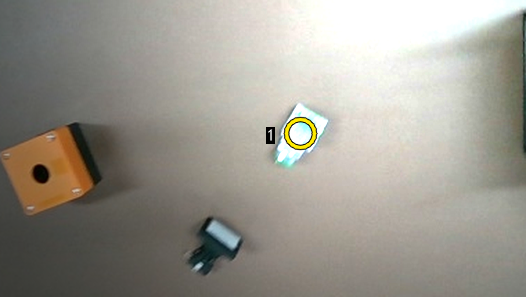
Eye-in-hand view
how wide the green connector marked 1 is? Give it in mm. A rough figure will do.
40 millimetres
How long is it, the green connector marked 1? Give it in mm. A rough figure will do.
67 millimetres
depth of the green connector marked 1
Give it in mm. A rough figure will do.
579 millimetres
